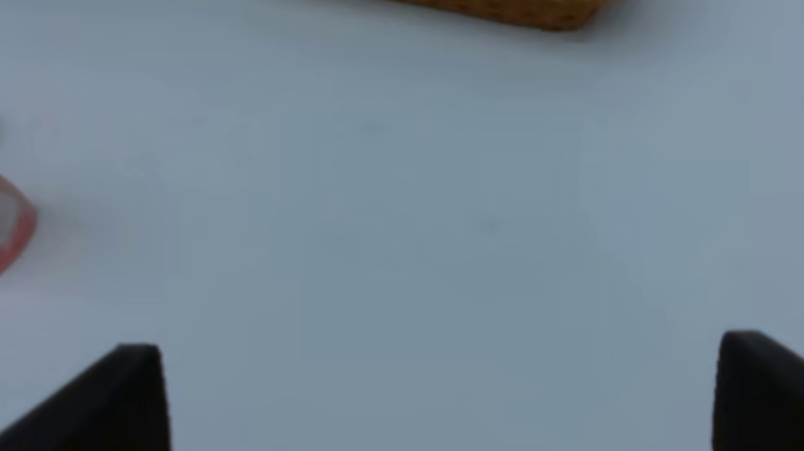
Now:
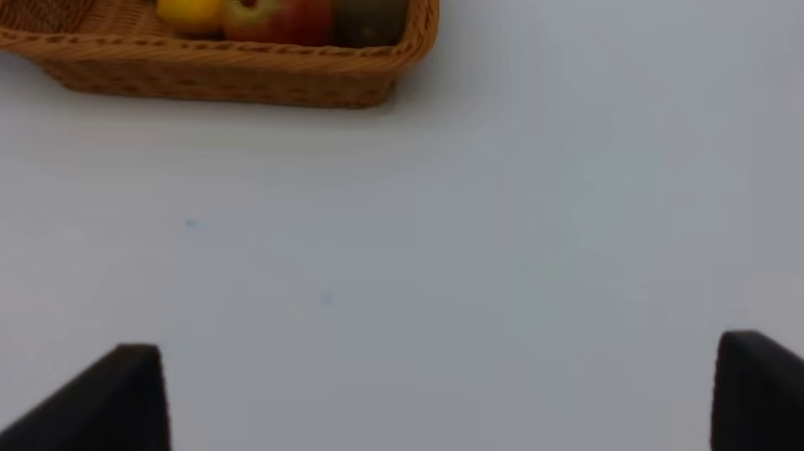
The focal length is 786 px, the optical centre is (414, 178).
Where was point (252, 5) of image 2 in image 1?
out of view
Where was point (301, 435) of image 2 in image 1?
[450, 352]
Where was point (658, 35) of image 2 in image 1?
out of view
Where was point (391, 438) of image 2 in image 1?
[535, 374]
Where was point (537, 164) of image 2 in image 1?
[738, 120]
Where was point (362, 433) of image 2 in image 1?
[508, 363]
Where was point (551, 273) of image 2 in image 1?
[729, 243]
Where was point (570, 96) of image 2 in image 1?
[790, 48]
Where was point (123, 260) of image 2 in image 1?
[310, 152]
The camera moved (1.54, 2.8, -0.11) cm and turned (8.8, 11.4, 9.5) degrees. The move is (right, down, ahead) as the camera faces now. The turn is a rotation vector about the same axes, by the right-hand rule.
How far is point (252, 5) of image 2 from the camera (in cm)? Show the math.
In image 1: out of view, so can't triangulate
Depth by eye ≈ 50.4 cm
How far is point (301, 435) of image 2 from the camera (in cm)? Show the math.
In image 1: (450, 352)
Lens distortion: small
With the camera's turn undone = (450, 352) rotated by (-8.8, -11.4, -9.5) degrees = (331, 490)
Shift in y = 490 − 435 = 55 px
Pixels from centre = 490 − 178 = 312 px
Depth = (focal length × move down − pixels from centre × move ahead) / shift = (786 × 2.8 − 312 × (-0.11)) / 55 = (2200.8 − (-34.32)) / 55 = 2235.12 / 55 = 40.6 cm
